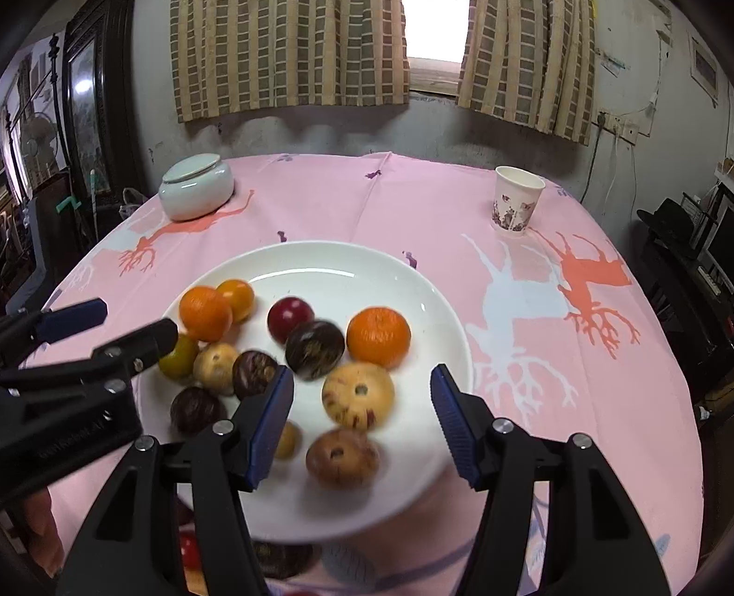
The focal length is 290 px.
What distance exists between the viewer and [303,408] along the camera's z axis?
189mm

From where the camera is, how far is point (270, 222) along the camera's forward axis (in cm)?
36.4

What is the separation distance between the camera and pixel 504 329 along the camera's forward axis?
0.244 metres

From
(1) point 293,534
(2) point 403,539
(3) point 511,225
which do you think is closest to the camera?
(1) point 293,534

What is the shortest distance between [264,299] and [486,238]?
278 millimetres

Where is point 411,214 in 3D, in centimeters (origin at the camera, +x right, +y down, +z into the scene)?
(6.1, -11.6, 38.0)

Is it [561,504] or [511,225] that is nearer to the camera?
[561,504]

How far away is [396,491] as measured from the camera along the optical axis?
13.4 centimetres

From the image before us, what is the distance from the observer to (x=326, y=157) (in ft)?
1.818

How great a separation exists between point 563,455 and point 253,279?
0.276 m

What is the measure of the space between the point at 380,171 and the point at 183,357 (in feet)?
1.391

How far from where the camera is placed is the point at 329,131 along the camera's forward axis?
910 millimetres

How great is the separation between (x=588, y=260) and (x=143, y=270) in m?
0.614

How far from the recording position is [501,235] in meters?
0.350

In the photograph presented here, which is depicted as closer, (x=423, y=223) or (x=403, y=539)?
(x=403, y=539)

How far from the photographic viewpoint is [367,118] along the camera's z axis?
85.8 cm

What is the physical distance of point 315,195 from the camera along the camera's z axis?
41.8cm

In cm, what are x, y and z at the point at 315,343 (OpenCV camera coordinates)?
(-3.3, 2.9, 17.7)

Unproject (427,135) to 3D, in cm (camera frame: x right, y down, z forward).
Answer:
(21.3, -56.5, 86.8)

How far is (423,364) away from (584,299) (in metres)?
0.216

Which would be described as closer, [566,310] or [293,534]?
[293,534]

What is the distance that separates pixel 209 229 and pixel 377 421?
13.95 inches

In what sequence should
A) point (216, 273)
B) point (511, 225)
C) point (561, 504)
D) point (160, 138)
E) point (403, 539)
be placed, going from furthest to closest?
point (160, 138), point (511, 225), point (216, 273), point (403, 539), point (561, 504)
